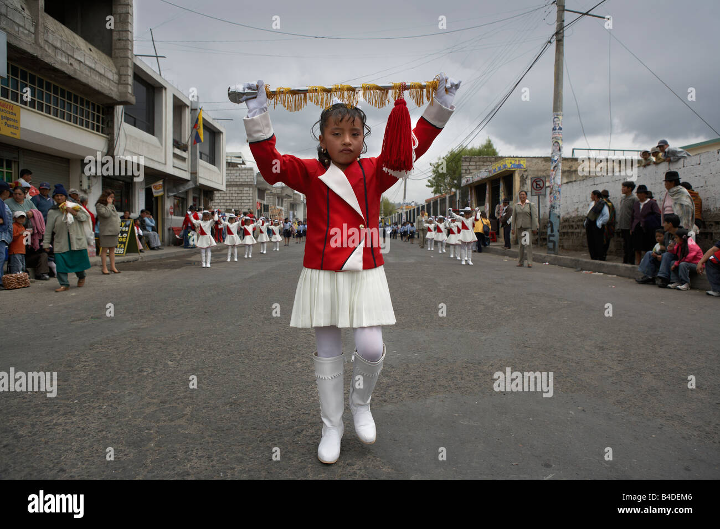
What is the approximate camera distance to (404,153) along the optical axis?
2.40 m

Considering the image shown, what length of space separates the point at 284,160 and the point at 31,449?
1.88m

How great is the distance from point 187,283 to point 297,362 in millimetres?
6146

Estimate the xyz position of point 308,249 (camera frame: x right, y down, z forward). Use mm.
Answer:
(-256, -73, 2479)

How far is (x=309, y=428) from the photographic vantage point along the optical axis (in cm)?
273

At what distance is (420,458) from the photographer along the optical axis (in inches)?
92.0

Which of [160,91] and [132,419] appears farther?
[160,91]

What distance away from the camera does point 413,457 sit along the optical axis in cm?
235

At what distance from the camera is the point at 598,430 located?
2.68 meters

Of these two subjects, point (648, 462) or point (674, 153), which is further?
point (674, 153)

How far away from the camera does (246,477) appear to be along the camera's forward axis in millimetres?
2170

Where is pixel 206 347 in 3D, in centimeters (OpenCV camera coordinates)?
(-138, 75, 447)

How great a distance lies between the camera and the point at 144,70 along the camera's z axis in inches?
844

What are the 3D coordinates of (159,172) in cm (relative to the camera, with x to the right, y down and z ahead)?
(-958, -440, 2369)

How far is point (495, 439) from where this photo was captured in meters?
2.55

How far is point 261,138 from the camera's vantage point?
239cm

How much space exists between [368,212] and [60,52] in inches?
600

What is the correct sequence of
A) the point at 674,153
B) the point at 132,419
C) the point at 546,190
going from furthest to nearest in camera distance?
the point at 546,190, the point at 674,153, the point at 132,419

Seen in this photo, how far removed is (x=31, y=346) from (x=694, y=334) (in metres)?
6.35

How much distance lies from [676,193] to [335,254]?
29.4 ft

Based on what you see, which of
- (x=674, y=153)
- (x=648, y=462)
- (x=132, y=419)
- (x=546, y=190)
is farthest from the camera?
(x=546, y=190)

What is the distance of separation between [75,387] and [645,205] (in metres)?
10.7

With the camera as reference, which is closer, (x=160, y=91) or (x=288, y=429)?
(x=288, y=429)
